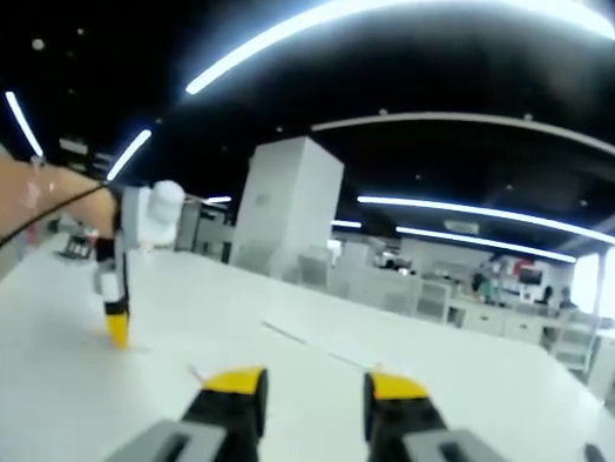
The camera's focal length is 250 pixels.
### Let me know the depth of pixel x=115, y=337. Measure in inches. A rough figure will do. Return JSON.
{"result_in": 8}

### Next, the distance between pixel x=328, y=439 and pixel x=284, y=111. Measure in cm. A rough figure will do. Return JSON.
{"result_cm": 334}

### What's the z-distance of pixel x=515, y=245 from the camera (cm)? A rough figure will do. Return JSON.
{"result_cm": 389}

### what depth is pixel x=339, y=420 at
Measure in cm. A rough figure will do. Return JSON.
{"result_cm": 19}

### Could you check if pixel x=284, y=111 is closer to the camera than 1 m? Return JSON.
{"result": false}

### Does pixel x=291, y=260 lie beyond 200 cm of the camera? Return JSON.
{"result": true}

